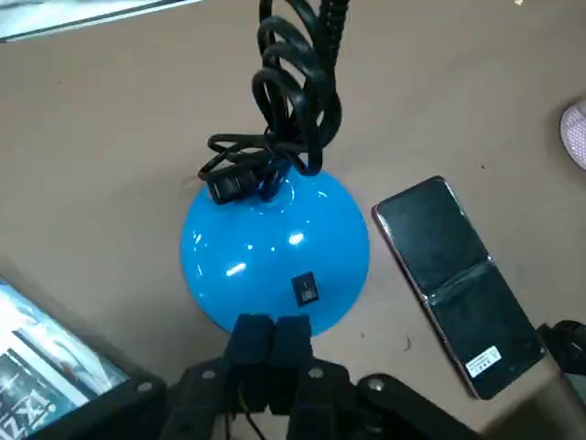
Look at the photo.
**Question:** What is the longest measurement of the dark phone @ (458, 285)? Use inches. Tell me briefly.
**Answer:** The length of the dark phone @ (458, 285) is about 6.7 inches.

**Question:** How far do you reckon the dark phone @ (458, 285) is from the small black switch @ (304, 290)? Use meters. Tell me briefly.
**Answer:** As the crow flies, the dark phone @ (458, 285) to the small black switch @ (304, 290) is 0.135 meters.

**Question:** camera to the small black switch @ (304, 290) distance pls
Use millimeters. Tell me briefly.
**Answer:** Along the camera's viewing axis, the small black switch @ (304, 290) is 228 millimeters out.

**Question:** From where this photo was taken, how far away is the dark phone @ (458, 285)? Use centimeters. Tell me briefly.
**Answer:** The dark phone @ (458, 285) sits 28.1 centimeters from the camera.

